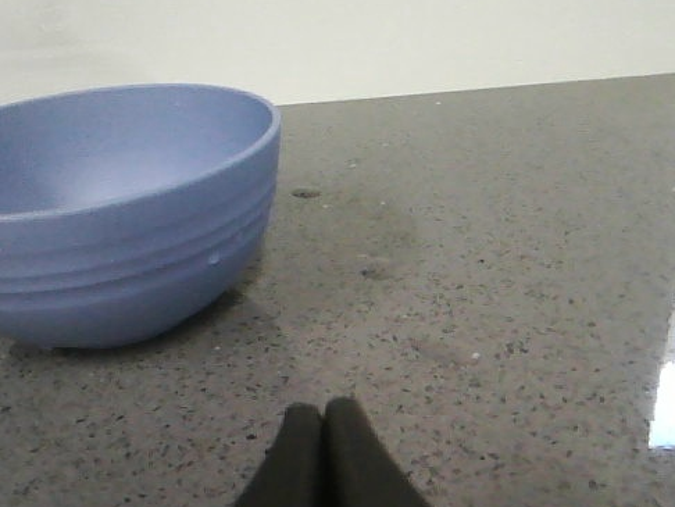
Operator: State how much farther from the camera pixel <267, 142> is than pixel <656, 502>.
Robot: Approx. 2.1in
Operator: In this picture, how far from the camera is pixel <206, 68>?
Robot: Approx. 21.6in
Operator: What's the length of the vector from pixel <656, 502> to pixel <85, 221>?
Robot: Approx. 6.7in
